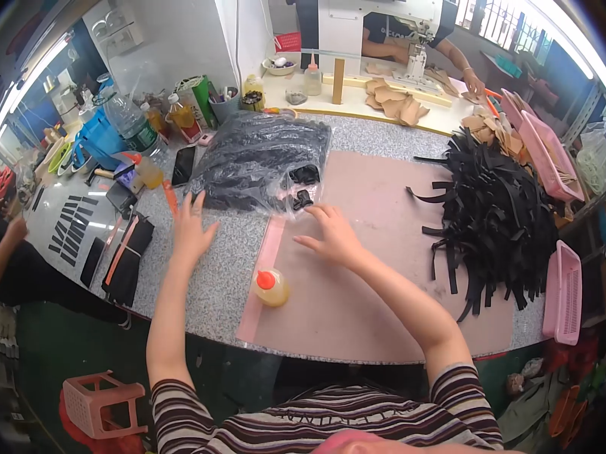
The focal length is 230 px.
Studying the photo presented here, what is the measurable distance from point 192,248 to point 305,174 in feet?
1.060

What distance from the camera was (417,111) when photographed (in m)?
0.672

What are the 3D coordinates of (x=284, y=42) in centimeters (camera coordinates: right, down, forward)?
(-10.0, -118.4, 113.1)

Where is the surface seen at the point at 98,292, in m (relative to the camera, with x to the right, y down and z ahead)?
(-0.590, 0.190, 0.454)

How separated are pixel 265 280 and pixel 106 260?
0.558m

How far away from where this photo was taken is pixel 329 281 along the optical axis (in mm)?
473

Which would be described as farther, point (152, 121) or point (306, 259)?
point (152, 121)

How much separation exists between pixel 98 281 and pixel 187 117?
569mm

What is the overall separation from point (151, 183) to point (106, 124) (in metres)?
0.287

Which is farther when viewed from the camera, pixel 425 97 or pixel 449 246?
pixel 425 97

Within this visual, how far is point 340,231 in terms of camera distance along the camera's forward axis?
42.3 centimetres

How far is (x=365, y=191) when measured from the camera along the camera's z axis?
57.0 centimetres

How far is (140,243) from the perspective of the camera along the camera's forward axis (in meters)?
0.484

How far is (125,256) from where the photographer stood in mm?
450

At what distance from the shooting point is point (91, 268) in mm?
495

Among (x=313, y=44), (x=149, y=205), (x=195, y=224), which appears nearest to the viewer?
(x=195, y=224)

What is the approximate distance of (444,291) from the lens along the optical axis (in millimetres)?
455

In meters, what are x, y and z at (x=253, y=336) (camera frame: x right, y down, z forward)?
(-0.097, 0.222, 0.424)

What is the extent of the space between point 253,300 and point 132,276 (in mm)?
320

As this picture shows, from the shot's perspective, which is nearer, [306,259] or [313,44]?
[306,259]

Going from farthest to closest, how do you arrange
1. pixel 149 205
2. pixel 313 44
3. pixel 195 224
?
1. pixel 313 44
2. pixel 149 205
3. pixel 195 224

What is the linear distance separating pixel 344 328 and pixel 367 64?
102.2cm

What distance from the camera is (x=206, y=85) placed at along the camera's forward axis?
0.579m
